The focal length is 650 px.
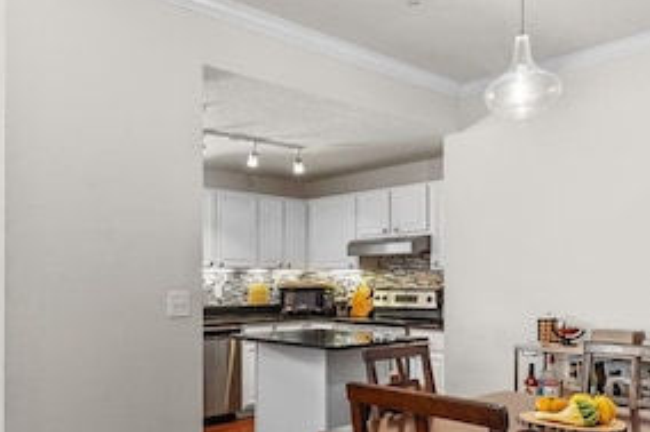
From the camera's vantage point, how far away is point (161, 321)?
9.80 ft

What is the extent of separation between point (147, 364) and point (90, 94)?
4.16ft

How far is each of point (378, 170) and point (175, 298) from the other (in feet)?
13.9

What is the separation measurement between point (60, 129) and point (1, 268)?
658 mm

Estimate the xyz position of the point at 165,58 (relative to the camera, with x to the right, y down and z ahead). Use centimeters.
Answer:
(-79, -76, 314)

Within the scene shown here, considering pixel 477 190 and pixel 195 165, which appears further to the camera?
pixel 477 190

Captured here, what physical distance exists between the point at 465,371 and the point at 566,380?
1.62 meters

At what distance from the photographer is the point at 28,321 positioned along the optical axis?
2.48m

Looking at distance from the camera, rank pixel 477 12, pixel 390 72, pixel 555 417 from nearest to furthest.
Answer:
pixel 555 417 < pixel 477 12 < pixel 390 72

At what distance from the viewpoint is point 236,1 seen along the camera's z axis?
135 inches

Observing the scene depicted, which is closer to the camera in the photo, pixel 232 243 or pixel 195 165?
pixel 195 165

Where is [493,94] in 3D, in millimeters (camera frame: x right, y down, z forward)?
(644, -475, 2895)

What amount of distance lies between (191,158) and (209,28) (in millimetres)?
700

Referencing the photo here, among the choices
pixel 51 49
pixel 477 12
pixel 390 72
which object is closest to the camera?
pixel 51 49

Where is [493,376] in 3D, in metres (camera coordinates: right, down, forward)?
(1.12, 1.14, 4.74)

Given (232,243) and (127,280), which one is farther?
(232,243)

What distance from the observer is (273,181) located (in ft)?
24.3

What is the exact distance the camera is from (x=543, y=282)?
15.1 feet

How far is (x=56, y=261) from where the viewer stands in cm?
261

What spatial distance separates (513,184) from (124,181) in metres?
2.88

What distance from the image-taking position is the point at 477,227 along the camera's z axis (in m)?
4.96

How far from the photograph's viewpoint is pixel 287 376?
4.19 metres

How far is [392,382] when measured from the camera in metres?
2.52
